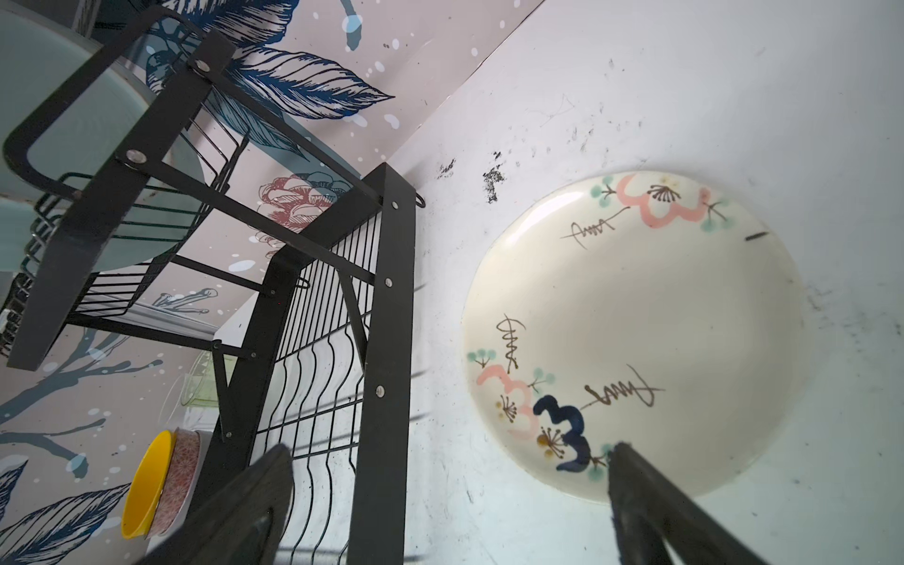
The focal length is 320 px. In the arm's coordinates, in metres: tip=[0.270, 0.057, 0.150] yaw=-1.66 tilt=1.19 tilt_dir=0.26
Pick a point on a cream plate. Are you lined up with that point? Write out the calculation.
Cream plate: pixel (632, 322)
Going straight down, the gripper lands at: (590, 477)
Offset right in the image ~ 0.041 m
Offset up in the image ~ 0.075 m
Image right, in the arm's axes = (cos(yaw), sin(yaw)) = (cos(-1.66), sin(-1.66)) = (-0.089, -0.996)
Image up, in the arm's axes = (-sin(yaw), cos(yaw)) = (0.996, -0.089)
Move = offset right * image right + offset up * image up = 0.041 * (-0.089, -0.996) + 0.075 * (0.996, -0.089) = (0.071, -0.048) m
Target = tip + move = (0.270, 0.057) + (0.071, -0.048) = (0.341, 0.009) m
Distance to move = sqrt(0.071**2 + (-0.048)**2) = 0.086 m
Lined up (within 0.02 m)? 0.086 >= 0.02, so no
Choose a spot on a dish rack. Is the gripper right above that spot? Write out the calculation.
Dish rack: pixel (321, 373)
Going straight down, the gripper lands at: (590, 477)
Offset right in the image ~ -0.294 m
Offset up in the image ~ 0.113 m
Image right, in the arm's axes = (cos(yaw), sin(yaw)) = (cos(-1.66), sin(-1.66)) = (-0.089, -0.996)
Image up, in the arm's axes = (-sin(yaw), cos(yaw)) = (0.996, -0.089)
Move = offset right * image right + offset up * image up = -0.294 * (-0.089, -0.996) + 0.113 * (0.996, -0.089) = (0.139, 0.283) m
Target = tip + move = (0.270, 0.057) + (0.139, 0.283) = (0.409, 0.340) m
Distance to move = sqrt(0.139**2 + 0.283**2) = 0.315 m
Lined up (within 0.02 m)? 0.315 >= 0.02, so no
